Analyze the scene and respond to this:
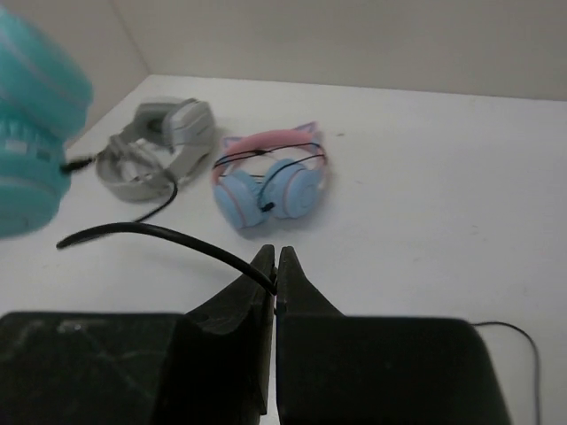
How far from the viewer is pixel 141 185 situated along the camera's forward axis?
0.559 metres

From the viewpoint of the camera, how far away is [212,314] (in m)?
0.077

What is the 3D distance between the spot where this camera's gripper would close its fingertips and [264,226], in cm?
36.0

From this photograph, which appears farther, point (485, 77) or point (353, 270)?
point (485, 77)

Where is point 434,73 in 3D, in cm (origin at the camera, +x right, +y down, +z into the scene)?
(24.8, -23.8, 59.9)

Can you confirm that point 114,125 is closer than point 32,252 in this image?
No

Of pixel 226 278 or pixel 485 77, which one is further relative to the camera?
pixel 485 77

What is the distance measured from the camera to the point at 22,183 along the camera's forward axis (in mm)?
203

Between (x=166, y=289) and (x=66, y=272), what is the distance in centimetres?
18.2

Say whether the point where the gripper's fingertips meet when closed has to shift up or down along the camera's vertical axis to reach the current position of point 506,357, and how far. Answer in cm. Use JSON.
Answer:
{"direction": "down", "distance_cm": 12.7}

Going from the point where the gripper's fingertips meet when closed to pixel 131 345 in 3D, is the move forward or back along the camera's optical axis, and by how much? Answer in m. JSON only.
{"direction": "back", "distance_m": 0.117}

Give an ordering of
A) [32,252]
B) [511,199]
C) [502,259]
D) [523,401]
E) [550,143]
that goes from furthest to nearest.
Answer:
[32,252] > [550,143] > [511,199] > [502,259] > [523,401]

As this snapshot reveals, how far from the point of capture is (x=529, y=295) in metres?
0.374

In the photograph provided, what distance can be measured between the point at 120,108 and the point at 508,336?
2.833 feet

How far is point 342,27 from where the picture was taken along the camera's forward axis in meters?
0.603

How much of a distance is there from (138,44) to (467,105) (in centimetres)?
75.0

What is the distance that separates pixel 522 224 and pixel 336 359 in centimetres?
48.9

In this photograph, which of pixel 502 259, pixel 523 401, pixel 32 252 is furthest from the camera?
pixel 32 252

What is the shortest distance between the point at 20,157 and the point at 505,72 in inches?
25.24

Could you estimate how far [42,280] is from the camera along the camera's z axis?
0.525 metres

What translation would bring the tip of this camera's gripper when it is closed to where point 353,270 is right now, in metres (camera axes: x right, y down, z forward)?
(0.084, 0.056, 0.285)

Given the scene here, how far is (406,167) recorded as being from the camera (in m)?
0.526

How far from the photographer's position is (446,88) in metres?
0.611

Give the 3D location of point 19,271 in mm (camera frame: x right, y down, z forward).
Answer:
(-432, 97, 545)

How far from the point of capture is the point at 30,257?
0.561 meters

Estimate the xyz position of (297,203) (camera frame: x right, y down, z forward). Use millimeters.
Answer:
(8, -9, 460)

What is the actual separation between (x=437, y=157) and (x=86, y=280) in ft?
1.824
